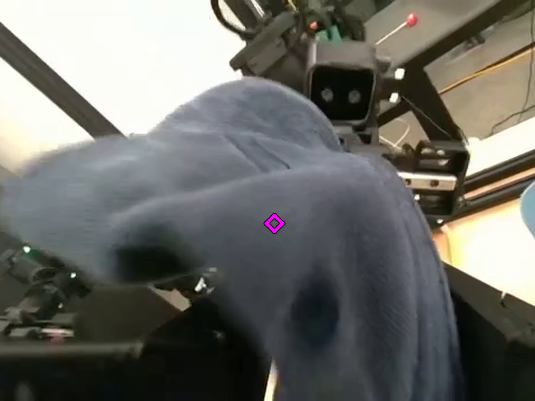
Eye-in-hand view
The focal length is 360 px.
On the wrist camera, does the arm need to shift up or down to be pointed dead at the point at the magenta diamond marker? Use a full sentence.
It has to go up to point at the point at the magenta diamond marker.
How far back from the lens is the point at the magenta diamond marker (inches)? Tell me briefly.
It's roughly 2.5 inches from the lens.
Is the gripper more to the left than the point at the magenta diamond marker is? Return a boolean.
false
